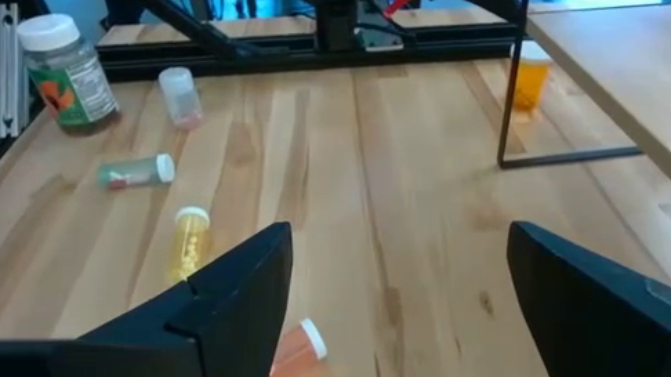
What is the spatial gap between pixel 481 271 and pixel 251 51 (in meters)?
0.401

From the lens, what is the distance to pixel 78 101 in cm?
47.1

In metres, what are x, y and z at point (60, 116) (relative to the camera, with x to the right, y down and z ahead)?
(-0.287, -0.076, 0.483)

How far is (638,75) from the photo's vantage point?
257mm

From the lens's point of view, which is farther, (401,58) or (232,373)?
(401,58)

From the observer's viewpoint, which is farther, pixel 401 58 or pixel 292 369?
pixel 401 58

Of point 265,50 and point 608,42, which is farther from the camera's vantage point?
point 265,50

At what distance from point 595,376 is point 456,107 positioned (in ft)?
1.493

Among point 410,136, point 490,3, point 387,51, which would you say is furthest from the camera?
point 387,51

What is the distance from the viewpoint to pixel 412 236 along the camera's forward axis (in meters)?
0.364

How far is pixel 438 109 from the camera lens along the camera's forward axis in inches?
19.58

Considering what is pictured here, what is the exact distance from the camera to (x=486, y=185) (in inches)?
15.80

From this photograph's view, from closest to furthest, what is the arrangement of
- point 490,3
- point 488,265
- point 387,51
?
1. point 488,265
2. point 490,3
3. point 387,51

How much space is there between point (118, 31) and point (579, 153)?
670 millimetres

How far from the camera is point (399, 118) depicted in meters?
0.491

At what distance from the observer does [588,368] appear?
74mm

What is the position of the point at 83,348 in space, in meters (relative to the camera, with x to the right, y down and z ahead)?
(-0.021, 0.013, 0.039)

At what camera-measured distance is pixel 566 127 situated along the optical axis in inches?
18.03

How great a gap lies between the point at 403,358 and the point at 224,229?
182mm

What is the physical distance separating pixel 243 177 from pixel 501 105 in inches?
11.71

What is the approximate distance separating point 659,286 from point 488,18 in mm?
675

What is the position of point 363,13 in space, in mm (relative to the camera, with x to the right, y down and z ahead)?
(39, -236, 587)

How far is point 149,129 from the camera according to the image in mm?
503
